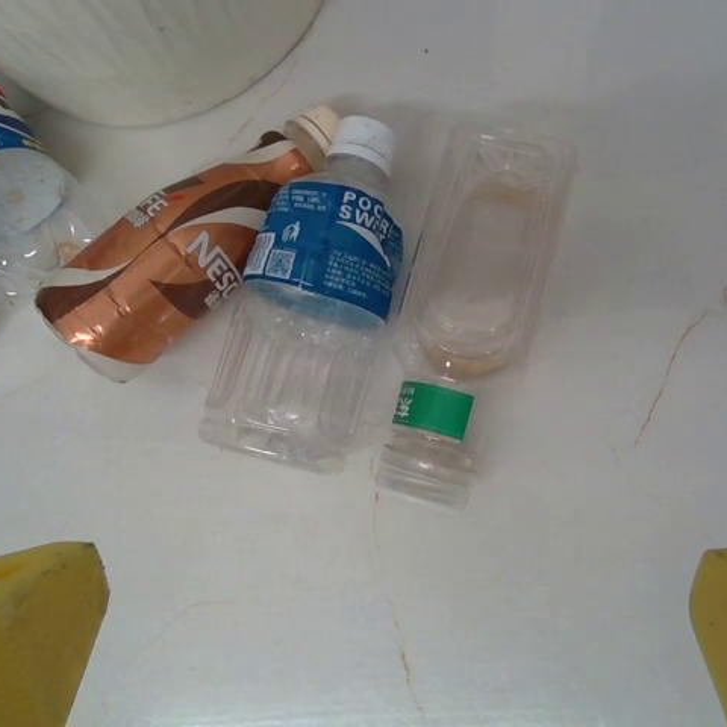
> If this photo were printed on thin paper and viewed through the back against a light, would the brown bottle near <174, 271> appear to the right or left of the blue-labelled bottle near <318, 290>?
1. right
2. left
1
> If you subtract the horizontal image position of the brown bottle near <174, 271> from that of the blue-labelled bottle near <318, 290>, measured from the left edge, is the result positive?
1. yes
2. no
1
